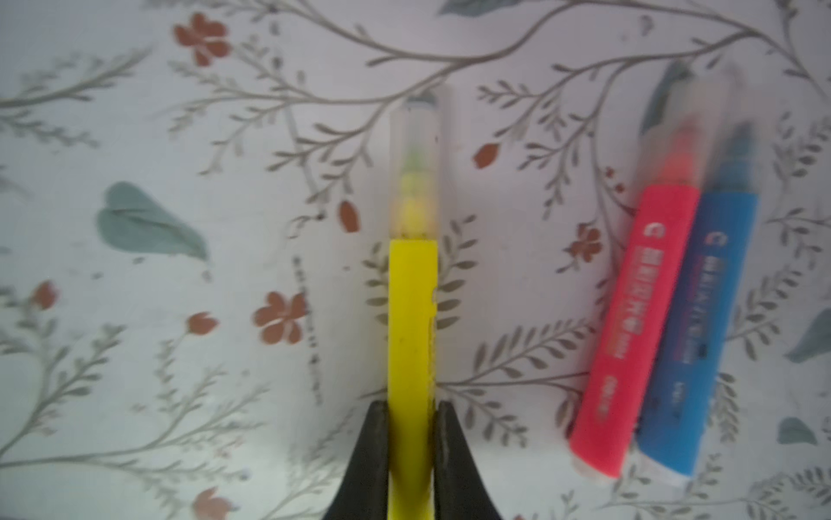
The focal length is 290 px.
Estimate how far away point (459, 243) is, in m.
0.099
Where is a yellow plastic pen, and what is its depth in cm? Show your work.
Position in the image: (420, 250)
Endpoints: (388, 305), (435, 306)
Apparent size = sqrt((435 - 388)^2 + (306 - 305)^2) = 47 px
Physical size ≈ 1.4 cm
Depth = focal length * physical size / apparent size = 290 * 1.4 / 47 = 8.6 cm
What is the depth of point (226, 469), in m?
0.092
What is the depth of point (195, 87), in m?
0.086
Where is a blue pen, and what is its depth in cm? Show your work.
Position in the image: (682, 383)
Endpoints: (659, 475), (744, 121)
Apparent size = sqrt((744 - 659)^2 + (475 - 121)^2) = 364 px
Physical size ≈ 12.1 cm
Depth = focal length * physical size / apparent size = 290 * 12.1 / 364 = 9.6 cm
